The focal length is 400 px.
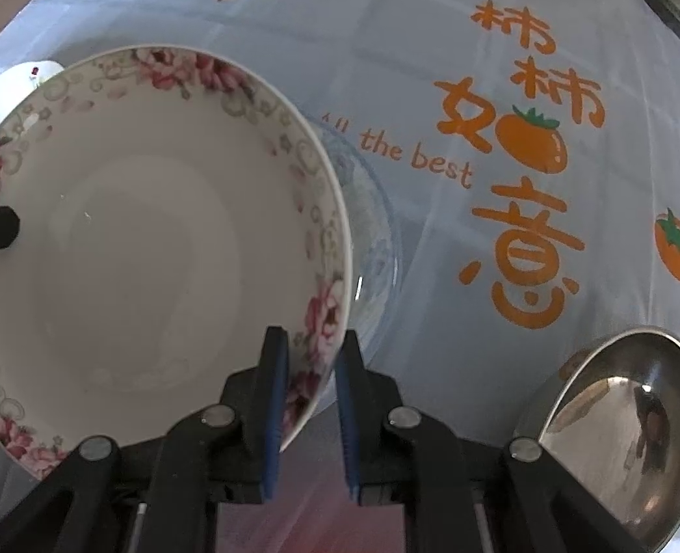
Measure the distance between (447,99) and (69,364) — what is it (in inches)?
10.41

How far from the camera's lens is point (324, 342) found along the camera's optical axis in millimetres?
116

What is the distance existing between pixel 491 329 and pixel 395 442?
14.4 cm

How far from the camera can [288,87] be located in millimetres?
239

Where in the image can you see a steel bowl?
(628, 419)

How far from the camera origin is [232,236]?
143 mm

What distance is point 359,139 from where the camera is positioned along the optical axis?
9.04 inches

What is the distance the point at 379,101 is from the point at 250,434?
0.730 ft

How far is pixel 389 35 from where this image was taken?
25.7cm

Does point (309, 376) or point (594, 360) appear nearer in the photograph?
point (309, 376)

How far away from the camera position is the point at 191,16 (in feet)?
0.85

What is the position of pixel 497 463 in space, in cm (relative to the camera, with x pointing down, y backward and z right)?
(3.9, -7.2, 3.3)

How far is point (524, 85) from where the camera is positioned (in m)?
0.25

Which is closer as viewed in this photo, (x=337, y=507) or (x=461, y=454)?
(x=461, y=454)

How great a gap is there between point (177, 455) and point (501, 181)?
0.742 ft

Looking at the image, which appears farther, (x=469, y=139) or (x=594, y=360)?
(x=469, y=139)

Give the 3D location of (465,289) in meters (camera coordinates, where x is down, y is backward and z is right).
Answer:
(0.008, -0.207, 0.067)

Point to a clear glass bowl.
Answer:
[376, 224]

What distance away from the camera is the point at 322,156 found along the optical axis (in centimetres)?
11.7
